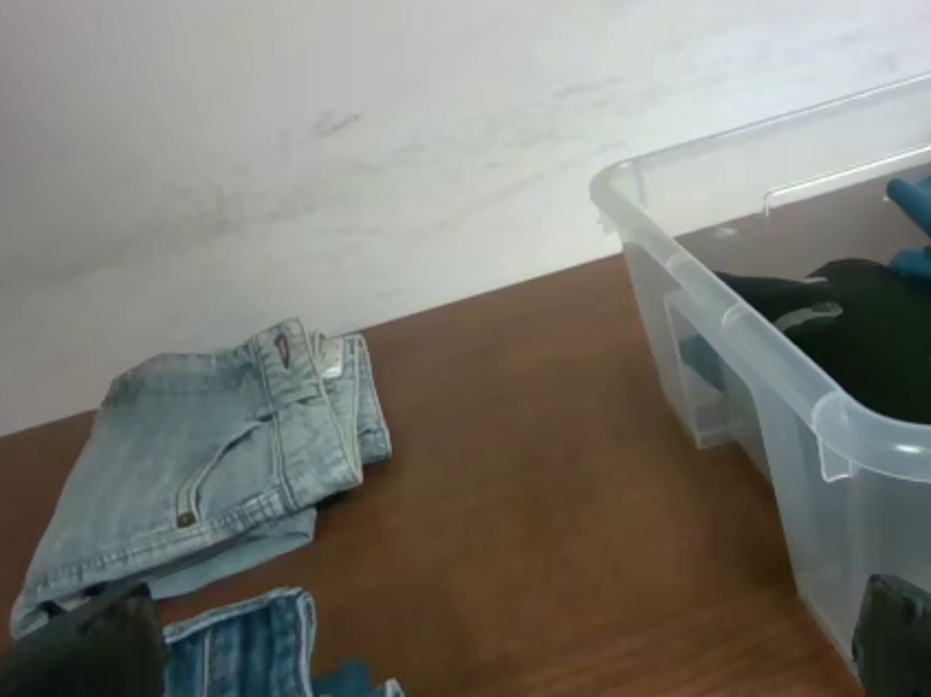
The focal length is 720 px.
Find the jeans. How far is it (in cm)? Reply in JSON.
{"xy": [241, 429], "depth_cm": 47.3}
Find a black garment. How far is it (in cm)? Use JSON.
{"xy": [888, 341], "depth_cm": 29.7}
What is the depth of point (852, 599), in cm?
23.1
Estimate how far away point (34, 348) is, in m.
0.607
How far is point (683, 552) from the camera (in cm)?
32.6
